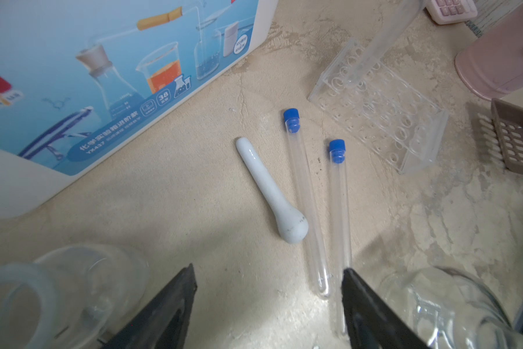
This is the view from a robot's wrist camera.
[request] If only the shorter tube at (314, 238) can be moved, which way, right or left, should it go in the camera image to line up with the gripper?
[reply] left
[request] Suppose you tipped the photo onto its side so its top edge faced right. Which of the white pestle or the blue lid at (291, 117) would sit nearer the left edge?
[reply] the white pestle
